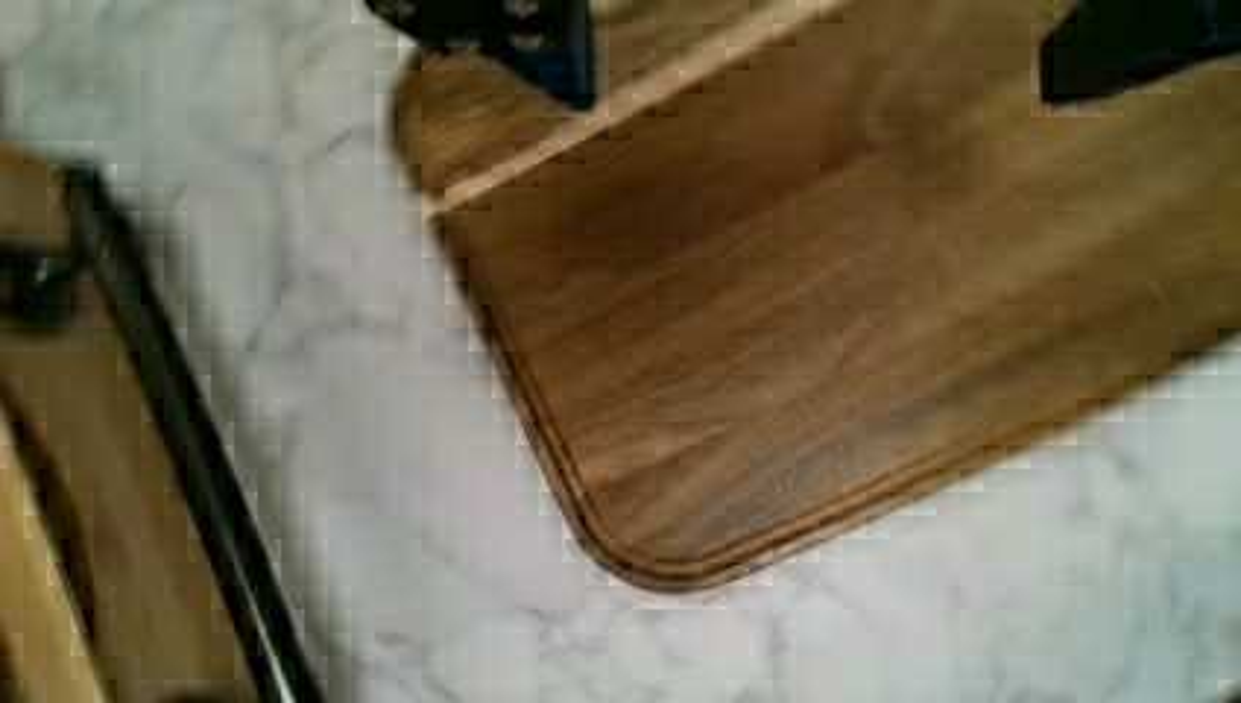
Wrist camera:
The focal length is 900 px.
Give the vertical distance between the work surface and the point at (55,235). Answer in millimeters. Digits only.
78
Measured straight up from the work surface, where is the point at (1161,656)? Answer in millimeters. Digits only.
0
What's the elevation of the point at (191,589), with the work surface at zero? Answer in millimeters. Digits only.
47
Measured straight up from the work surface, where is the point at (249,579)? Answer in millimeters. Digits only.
90
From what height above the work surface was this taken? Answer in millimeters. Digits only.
442
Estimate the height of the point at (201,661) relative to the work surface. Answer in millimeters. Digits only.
59
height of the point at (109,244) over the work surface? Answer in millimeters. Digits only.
77
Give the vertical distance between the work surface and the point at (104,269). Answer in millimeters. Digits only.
80
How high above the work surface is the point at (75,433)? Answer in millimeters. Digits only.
86
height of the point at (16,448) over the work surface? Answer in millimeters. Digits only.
122
